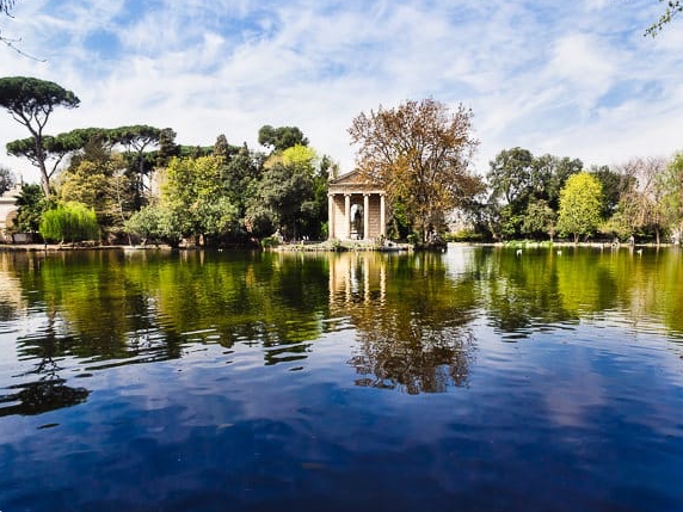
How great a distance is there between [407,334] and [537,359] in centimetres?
320

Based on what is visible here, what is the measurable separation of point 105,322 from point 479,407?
35.8 feet

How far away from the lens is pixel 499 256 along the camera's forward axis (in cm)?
4650

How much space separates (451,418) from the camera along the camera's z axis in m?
6.16

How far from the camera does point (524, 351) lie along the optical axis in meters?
9.52

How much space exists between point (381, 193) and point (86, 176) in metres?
44.2

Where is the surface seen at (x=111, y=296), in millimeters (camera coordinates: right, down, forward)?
(-8890, 1568, 18264)

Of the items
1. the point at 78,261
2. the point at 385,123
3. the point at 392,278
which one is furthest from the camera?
the point at 385,123

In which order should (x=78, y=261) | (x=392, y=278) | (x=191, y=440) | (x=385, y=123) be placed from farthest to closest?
1. (x=385, y=123)
2. (x=78, y=261)
3. (x=392, y=278)
4. (x=191, y=440)

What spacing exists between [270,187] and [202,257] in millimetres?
20633

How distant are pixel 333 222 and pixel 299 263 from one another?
2960cm

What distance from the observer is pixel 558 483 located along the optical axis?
4.48 metres

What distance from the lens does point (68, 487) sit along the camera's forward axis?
476 cm

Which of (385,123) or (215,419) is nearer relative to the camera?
(215,419)

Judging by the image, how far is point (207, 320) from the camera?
44.0 ft

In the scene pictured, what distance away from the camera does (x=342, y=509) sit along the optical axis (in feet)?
13.8

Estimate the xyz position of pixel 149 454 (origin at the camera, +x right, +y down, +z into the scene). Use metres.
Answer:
(-2.21, 2.29, 5.43)

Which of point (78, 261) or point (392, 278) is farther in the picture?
point (78, 261)

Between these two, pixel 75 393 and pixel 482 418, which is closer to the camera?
pixel 482 418

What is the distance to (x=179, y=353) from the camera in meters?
9.88

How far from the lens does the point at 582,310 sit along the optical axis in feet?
46.5

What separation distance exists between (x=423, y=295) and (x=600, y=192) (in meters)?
71.9

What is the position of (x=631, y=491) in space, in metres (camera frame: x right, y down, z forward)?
(2.83, 2.29, 4.36)
